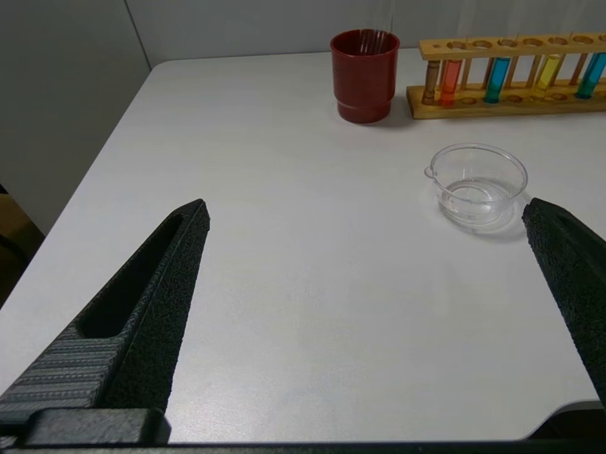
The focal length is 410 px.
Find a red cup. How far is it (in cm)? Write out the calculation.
Position in the image: (364, 73)
Endpoints: (333, 76), (395, 76)
Size in the image = 395 − 333 = 62 px
Physical size ≈ 7.3 cm
Distance from the camera = focal length × physical size / size in the image = 410 × 7.3 / 62 = 48.3 cm
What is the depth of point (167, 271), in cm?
9.1
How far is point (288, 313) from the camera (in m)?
0.33
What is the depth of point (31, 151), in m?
0.86
